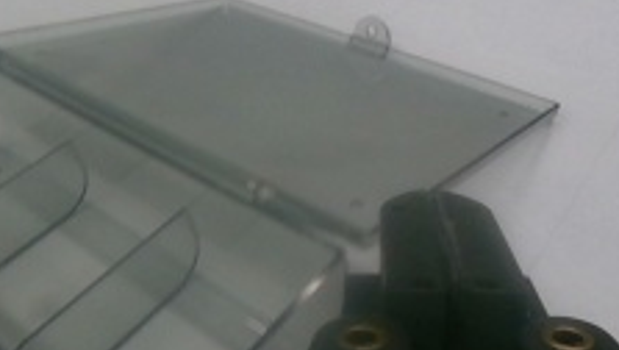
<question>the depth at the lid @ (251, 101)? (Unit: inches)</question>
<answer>around 10.2 in</answer>
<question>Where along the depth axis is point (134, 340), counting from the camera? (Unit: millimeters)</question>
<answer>around 180 mm</answer>
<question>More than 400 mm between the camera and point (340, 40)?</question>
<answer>no</answer>
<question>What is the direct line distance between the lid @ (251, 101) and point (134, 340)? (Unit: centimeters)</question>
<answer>around 11.5 cm</answer>
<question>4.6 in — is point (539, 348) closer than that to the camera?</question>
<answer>yes</answer>
